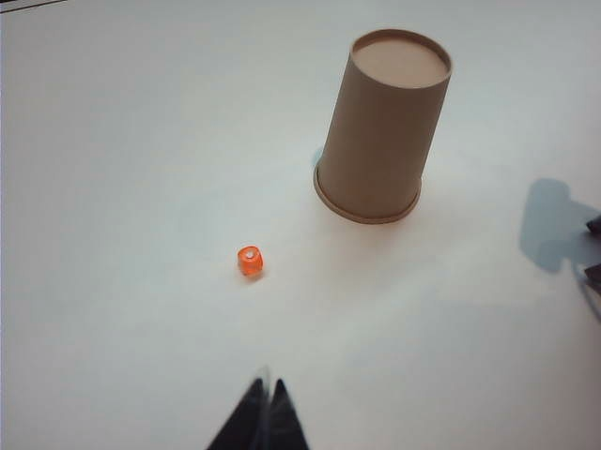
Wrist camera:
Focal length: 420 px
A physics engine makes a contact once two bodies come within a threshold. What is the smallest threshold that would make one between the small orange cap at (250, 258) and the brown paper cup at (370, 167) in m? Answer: 0.060 m.
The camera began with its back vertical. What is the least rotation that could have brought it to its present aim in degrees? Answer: 53 deg.
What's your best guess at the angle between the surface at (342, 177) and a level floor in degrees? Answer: 84 deg.
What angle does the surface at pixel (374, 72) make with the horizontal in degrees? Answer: 8 deg.
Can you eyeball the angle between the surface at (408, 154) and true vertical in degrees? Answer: 4 deg.
